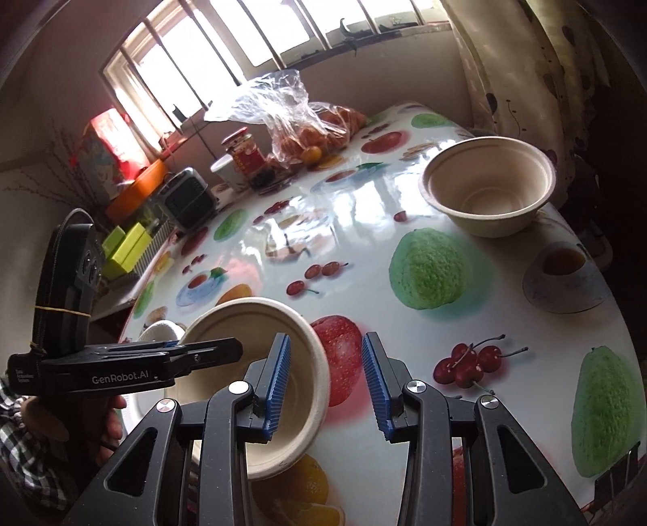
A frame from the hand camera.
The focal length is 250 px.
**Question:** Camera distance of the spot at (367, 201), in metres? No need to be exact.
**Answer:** Close to 0.30 metres.

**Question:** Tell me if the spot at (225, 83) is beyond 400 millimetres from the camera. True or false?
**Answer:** True

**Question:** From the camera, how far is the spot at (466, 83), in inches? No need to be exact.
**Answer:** Approximately 18 inches.

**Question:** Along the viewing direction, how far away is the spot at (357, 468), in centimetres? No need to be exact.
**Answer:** It's roughly 13 centimetres from the lens.

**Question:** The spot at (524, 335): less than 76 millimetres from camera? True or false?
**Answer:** False

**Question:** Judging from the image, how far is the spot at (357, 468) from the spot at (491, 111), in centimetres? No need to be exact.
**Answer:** Roughly 56 centimetres in a straight line.

